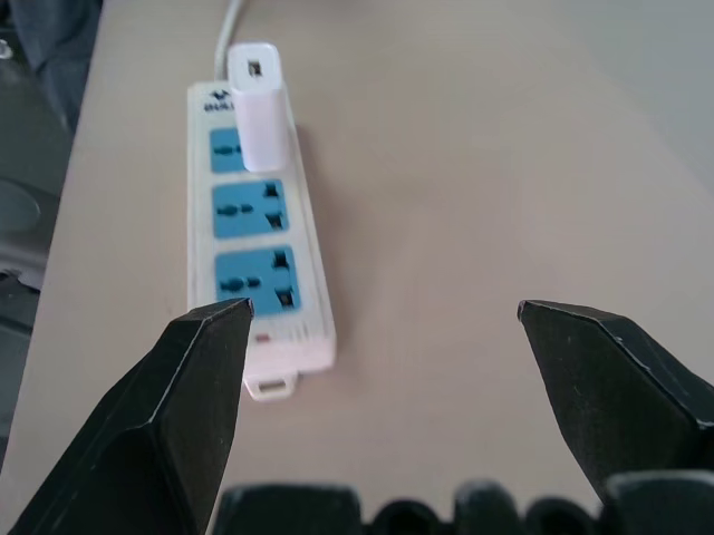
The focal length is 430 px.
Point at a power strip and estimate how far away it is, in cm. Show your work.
Position in the image: (253, 247)
Edge pixels: (188, 250), (313, 226)
Size in the image = √((313 - 188)² + (250 - 226)²) = 127 px
True size ≈ 5.5 cm
Distance from the camera = focal length · true size / size in the image = 430 · 5.5 / 127 = 18.6 cm
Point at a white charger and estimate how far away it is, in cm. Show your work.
Position in the image: (257, 83)
Edge pixels: (249, 42), (272, 171)
Size in the image = √((272 - 249)² + (171 - 42)²) = 131 px
True size ≈ 5.7 cm
Distance from the camera = focal length · true size / size in the image = 430 · 5.7 / 131 = 18.7 cm
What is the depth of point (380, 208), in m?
0.25
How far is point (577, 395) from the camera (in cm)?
7.9
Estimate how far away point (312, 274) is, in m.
0.18
